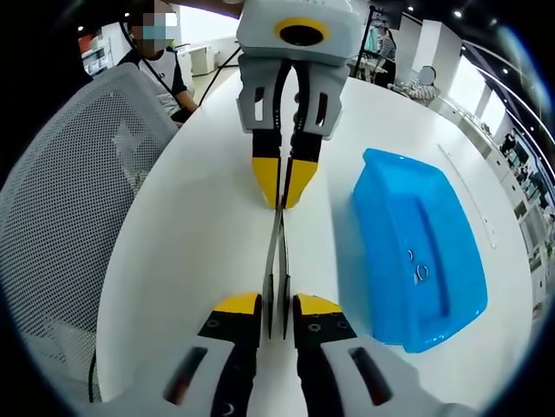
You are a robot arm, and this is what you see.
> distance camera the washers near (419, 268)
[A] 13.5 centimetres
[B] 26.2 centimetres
A
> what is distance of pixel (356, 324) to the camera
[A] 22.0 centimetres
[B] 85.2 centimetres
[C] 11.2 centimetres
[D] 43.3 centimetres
C
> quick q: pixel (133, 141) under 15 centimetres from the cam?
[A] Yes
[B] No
B
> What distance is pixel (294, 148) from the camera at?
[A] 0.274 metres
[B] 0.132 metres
B
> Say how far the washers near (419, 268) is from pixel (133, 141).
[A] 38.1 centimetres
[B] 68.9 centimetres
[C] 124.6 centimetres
A
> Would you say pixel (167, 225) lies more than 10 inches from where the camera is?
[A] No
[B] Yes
A
